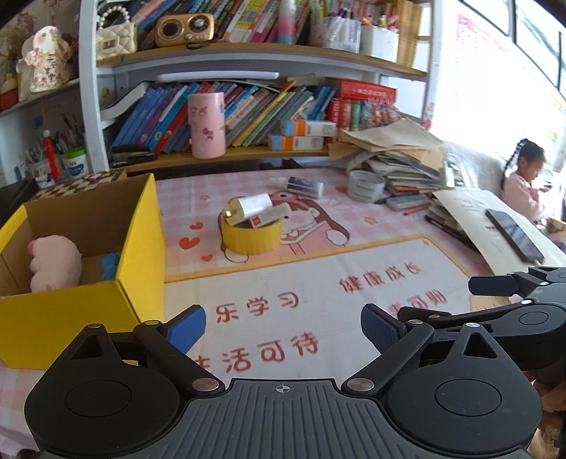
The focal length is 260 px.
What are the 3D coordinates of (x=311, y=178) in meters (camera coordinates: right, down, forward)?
(0.065, -0.155, 0.618)

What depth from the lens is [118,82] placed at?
603 mm

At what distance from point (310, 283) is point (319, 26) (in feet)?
2.02

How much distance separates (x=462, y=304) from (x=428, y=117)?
641 mm

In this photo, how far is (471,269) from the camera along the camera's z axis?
362mm

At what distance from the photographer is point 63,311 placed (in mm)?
144

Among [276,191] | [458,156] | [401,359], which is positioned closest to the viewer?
[401,359]

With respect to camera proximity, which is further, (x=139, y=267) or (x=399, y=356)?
(x=139, y=267)

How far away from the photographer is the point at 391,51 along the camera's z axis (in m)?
0.54

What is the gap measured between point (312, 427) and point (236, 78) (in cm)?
70.5

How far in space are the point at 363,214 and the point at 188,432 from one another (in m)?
0.48

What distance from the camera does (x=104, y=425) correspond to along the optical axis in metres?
0.04

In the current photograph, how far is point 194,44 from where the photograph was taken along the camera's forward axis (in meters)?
0.44

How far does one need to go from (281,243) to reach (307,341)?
0.17m

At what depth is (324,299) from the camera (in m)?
0.31

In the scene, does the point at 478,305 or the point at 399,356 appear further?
the point at 478,305

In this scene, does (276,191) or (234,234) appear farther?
(276,191)

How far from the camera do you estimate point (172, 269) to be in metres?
0.34

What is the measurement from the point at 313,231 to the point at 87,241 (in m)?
0.36

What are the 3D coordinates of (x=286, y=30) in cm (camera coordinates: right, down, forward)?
(0.3, -52.9, 49.9)

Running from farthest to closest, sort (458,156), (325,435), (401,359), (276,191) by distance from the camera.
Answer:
1. (458,156)
2. (276,191)
3. (401,359)
4. (325,435)

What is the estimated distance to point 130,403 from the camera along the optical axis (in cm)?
4.6

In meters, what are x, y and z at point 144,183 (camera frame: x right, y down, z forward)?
(-0.185, -0.079, 0.309)
